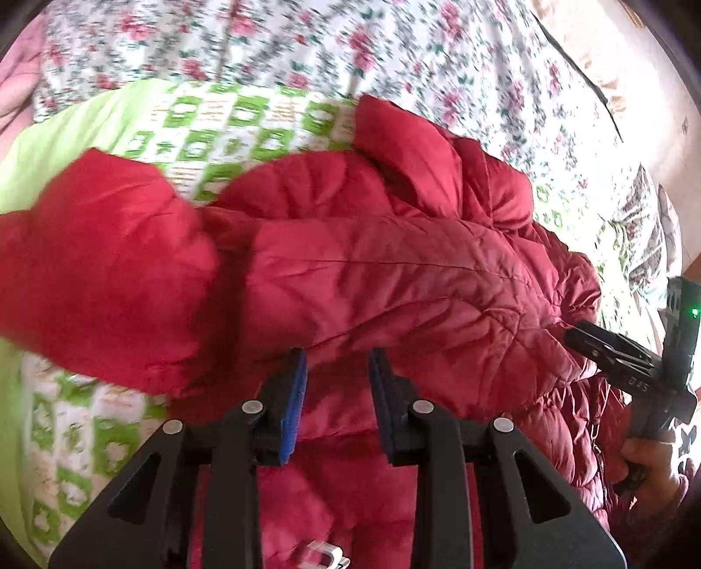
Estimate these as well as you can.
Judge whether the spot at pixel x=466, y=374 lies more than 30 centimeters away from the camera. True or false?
False.
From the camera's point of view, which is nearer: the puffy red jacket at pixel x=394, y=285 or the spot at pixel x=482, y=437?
The spot at pixel x=482, y=437.
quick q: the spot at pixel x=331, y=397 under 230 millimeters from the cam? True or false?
True.
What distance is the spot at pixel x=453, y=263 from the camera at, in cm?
About 16.2 centimeters.
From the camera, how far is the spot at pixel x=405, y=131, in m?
About 0.232 meters.
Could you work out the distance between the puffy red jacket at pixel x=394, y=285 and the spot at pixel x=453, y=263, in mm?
About 48 millimeters.
